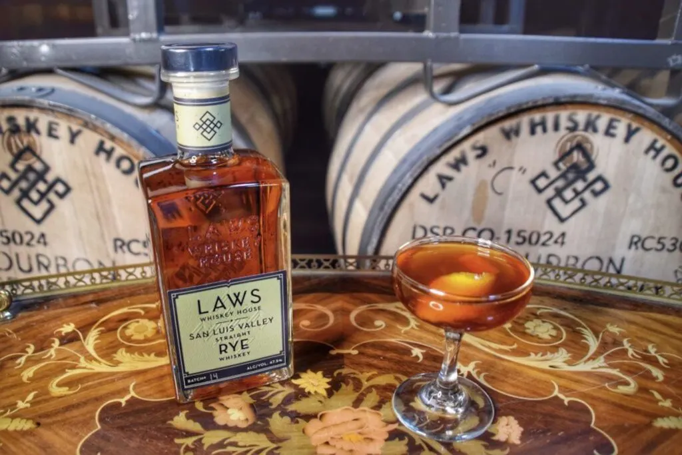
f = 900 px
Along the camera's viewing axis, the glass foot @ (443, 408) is 59.6 cm out.
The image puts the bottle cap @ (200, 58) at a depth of 53.4 cm.
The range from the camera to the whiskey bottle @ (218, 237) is 58.1 cm.
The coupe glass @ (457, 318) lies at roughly 55.3 cm from the camera.
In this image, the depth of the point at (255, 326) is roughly 60.8 cm.
